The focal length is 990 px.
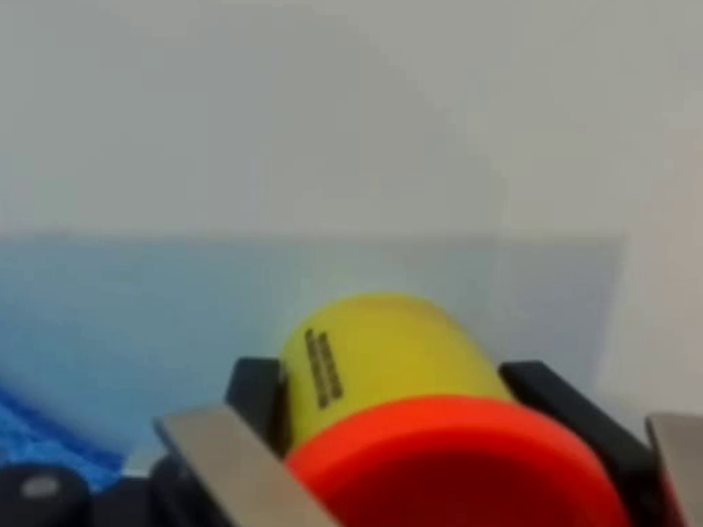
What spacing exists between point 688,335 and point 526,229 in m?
0.036

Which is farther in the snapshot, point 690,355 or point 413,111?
point 690,355

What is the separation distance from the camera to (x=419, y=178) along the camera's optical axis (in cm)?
16.6

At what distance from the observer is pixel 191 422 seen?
125 mm

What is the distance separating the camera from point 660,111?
167mm

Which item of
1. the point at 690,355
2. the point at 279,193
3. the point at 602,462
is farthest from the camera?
the point at 690,355

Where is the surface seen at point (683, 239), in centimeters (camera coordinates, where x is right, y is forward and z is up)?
(5.5, 17.6, 0.4)

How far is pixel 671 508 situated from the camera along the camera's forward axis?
0.124 metres

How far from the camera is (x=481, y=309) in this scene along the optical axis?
0.176 m

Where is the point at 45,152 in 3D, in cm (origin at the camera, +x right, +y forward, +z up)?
(-4.9, 15.6, 1.8)

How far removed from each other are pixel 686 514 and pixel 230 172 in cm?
8.4

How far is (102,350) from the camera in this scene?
0.170 metres

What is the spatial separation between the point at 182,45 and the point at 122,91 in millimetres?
12

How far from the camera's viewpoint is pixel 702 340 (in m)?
0.184

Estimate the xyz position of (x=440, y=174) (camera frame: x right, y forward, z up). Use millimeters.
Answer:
(14, 166, 15)

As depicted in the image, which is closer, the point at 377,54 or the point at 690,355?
the point at 377,54

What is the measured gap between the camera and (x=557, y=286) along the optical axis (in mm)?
176

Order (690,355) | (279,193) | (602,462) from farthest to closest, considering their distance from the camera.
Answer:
(690,355), (279,193), (602,462)

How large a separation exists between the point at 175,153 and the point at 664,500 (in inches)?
3.43

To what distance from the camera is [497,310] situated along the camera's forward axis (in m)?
0.177

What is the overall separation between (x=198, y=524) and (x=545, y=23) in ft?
0.313

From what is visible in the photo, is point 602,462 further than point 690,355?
No

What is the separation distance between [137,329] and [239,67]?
0.160ft
